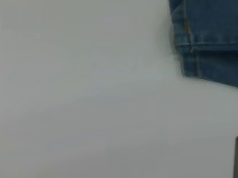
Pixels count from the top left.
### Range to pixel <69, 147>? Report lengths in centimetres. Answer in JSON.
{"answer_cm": 48}

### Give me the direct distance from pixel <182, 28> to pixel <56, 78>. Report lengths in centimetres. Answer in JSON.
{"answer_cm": 14}

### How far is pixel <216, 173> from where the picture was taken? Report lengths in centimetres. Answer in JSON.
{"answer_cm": 46}

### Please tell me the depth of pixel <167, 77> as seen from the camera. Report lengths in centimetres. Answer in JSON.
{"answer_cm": 52}

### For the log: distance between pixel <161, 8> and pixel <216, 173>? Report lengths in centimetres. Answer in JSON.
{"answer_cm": 21}

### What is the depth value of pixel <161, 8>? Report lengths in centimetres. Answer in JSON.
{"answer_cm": 57}

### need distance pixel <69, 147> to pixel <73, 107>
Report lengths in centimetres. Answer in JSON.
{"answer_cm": 4}

